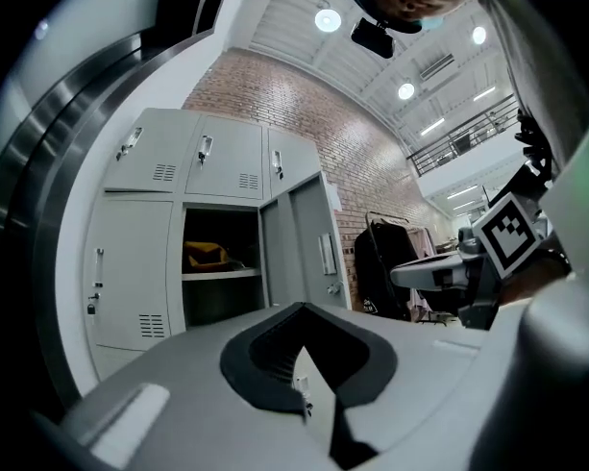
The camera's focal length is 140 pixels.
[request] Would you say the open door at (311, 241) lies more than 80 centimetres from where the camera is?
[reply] nope
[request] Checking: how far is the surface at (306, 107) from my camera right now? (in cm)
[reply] 163.6
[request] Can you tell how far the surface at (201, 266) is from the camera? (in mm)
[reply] 417
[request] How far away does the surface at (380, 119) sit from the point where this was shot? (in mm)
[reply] 3571
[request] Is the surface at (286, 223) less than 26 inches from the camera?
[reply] yep
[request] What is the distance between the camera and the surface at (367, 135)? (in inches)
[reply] 93.0
